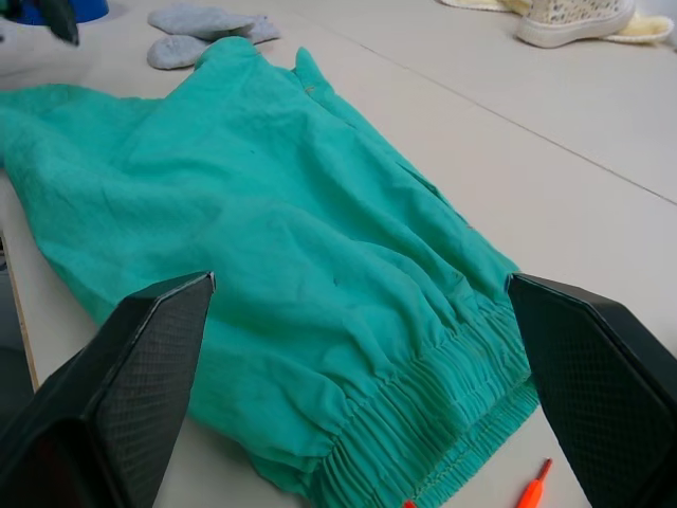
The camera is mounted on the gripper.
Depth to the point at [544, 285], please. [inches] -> 3.4 inches
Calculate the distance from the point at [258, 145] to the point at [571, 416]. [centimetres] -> 23.9 centimetres
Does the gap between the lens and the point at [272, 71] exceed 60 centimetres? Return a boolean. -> false
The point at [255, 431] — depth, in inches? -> 4.9 inches
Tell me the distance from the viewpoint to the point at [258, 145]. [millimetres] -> 271 millimetres
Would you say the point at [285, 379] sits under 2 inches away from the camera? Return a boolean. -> false
